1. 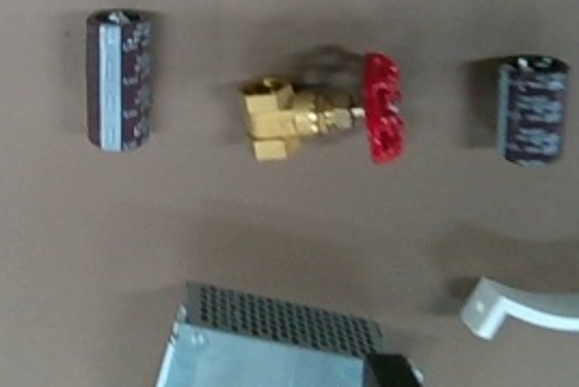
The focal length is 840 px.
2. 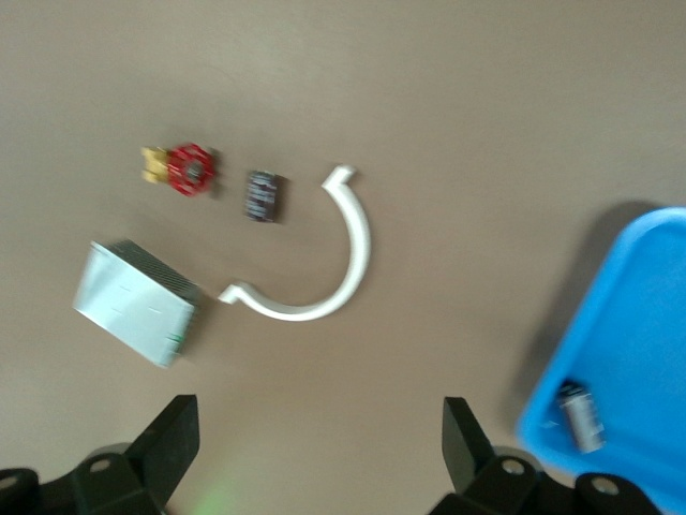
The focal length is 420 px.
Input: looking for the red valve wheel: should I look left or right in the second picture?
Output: left
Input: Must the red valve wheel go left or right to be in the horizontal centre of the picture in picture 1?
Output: left
